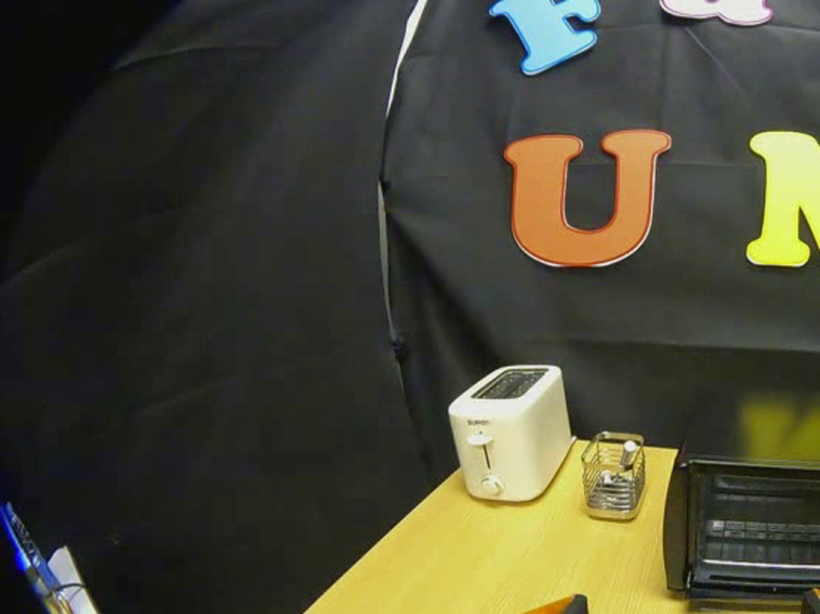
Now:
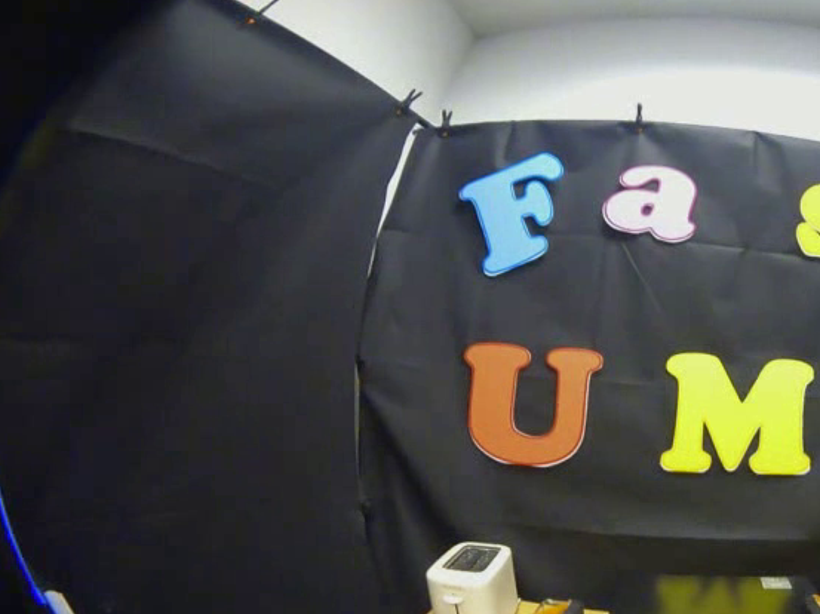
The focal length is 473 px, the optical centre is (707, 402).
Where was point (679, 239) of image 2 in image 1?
[755, 22]
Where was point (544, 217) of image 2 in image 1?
[590, 14]
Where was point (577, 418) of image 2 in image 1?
[642, 206]
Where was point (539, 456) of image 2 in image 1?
[596, 253]
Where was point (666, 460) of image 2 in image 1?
[754, 251]
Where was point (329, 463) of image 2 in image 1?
[351, 302]
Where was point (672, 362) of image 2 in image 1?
[757, 141]
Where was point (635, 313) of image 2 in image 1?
[708, 94]
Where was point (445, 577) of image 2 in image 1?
[472, 409]
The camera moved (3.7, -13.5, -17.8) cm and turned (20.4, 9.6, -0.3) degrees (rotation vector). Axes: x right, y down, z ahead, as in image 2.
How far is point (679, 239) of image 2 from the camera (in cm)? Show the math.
In image 1: (755, 22)
Lens distortion: too large to triangulate
Depth ≈ 108.8 cm
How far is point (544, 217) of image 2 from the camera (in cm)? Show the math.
In image 1: (590, 14)
Lens distortion: too large to triangulate
Depth ≈ 104.3 cm
